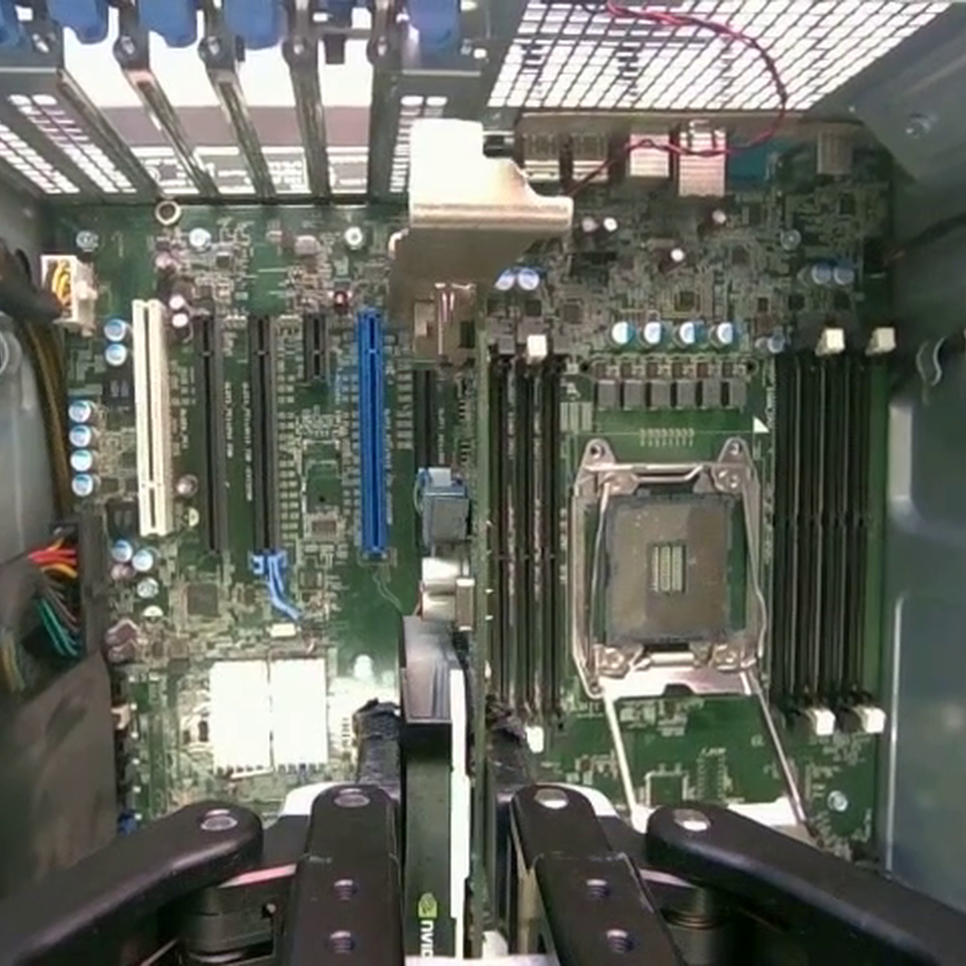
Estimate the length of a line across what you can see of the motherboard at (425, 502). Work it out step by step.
True span ≈ 30.7 cm
Endpoints: (97, 502), (876, 502)
Span in the image = 876 - 97 = 779 px
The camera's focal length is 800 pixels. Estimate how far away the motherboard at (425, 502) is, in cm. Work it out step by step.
Distance from the camera = focal length × true span / span in the image = 800 × 30.7 / 779 = 31.5 cm
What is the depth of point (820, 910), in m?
0.083
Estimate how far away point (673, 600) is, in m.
0.314
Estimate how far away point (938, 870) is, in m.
0.293
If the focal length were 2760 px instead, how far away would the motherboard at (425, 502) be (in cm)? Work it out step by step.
Distance from the camera = focal length × true span / span in the image = 2760 × 30.7 / 779 = 108.8 cm
